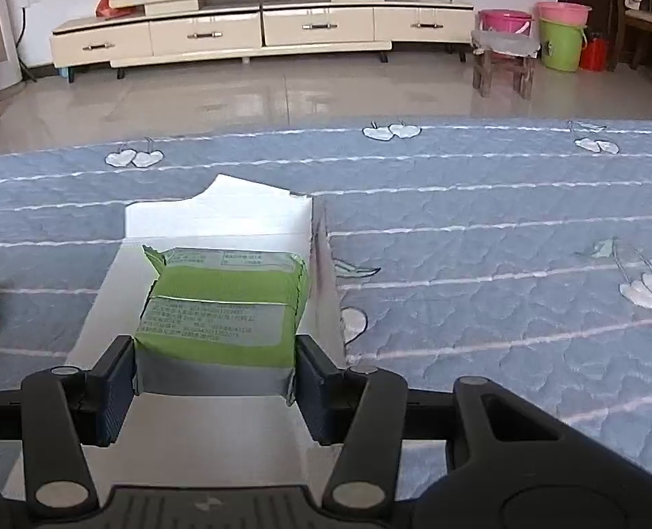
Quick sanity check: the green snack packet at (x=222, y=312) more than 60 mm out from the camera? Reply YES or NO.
YES
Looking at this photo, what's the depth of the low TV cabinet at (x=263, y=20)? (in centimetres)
The low TV cabinet at (x=263, y=20) sits about 217 cm away.
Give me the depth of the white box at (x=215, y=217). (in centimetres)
38 cm from the camera.
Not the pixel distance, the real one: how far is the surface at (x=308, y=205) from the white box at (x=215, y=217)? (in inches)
3 in or so.
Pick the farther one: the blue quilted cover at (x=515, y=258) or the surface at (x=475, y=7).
The surface at (x=475, y=7) is farther.
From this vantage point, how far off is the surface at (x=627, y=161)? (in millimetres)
507 mm, roughly.
